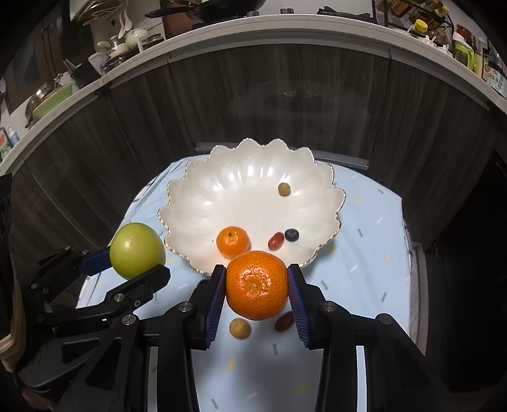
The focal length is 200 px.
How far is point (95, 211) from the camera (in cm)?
62.0
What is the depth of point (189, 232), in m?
0.308
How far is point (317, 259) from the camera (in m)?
0.278
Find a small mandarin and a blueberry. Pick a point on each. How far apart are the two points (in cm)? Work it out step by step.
Small mandarin: at (233, 241), depth ~ 26.8 cm
Blueberry: at (291, 234), depth ~ 28.9 cm
Gap across the image ~ 8.5 cm
Depth gap = 28.9 - 26.8 = 2.1 cm
Straight-line distance = sqrt(gap across the image**2 + depth gap**2) = sqrt(8.5**2 + 2.1**2) = 8.8 cm
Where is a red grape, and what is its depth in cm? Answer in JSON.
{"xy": [276, 240], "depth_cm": 28.5}
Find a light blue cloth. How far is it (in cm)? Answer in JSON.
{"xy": [380, 228], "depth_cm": 29.1}
